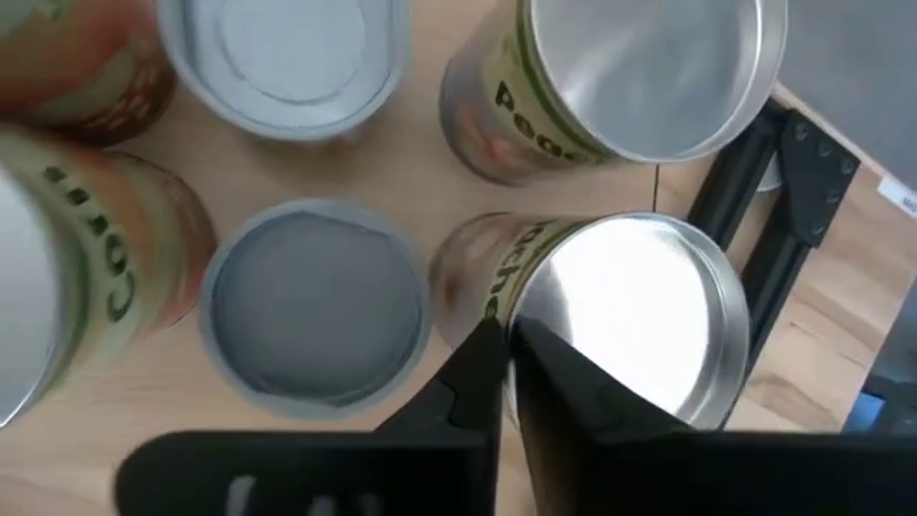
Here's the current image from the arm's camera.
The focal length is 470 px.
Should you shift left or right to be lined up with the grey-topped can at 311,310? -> Left
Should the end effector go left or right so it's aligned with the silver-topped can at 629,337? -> Right
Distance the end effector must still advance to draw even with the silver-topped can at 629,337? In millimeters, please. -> 12 millimeters
